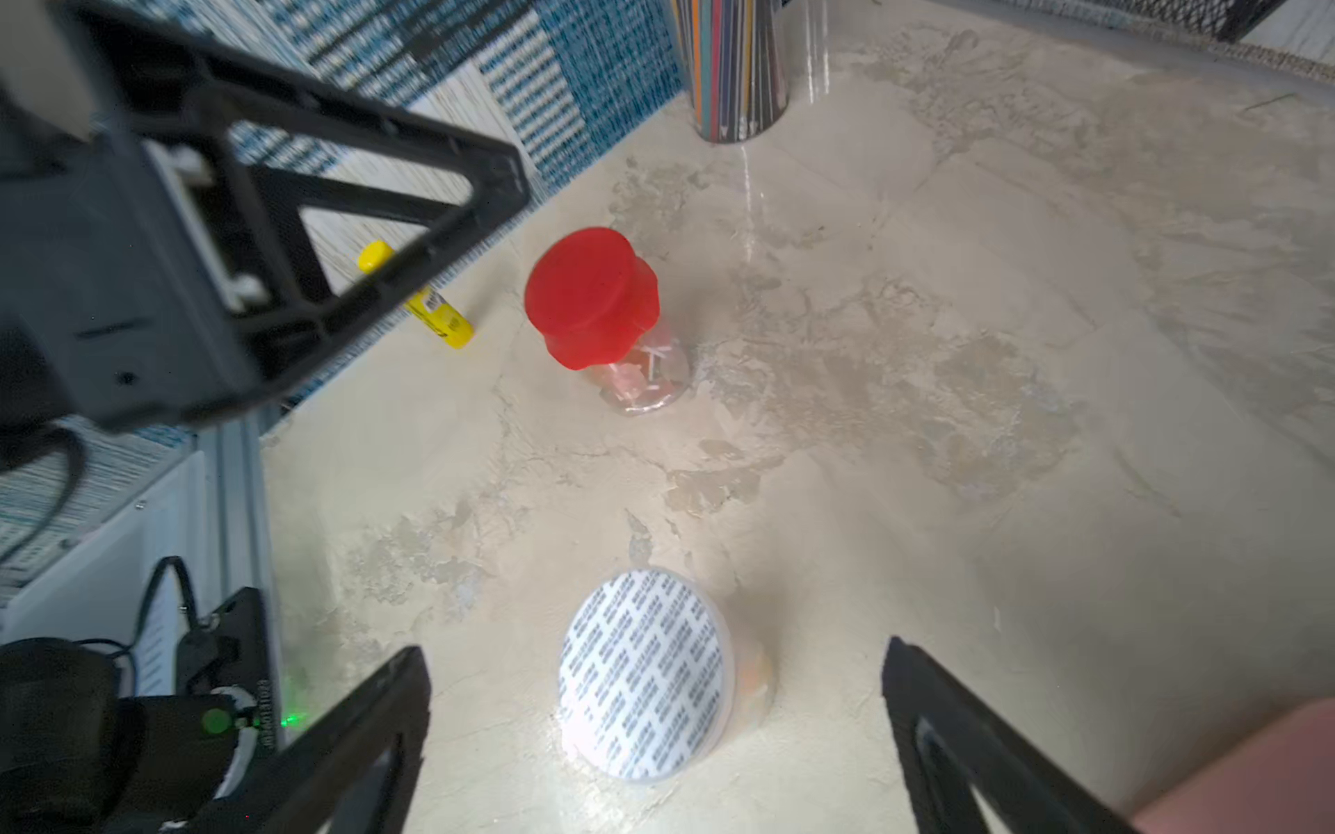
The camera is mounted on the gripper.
gripper opening for the lid at column 591, row 293 ... 6.1 cm.
